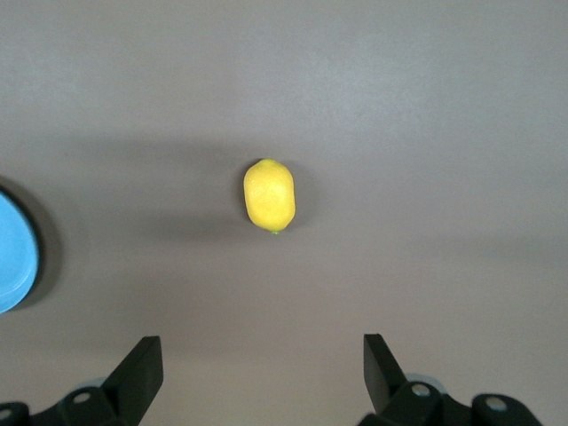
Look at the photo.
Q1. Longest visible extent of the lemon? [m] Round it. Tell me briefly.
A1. Approximately 0.09 metres.

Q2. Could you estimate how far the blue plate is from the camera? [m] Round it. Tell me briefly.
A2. 0.44 metres.

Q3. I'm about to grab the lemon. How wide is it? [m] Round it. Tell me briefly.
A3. 0.06 metres

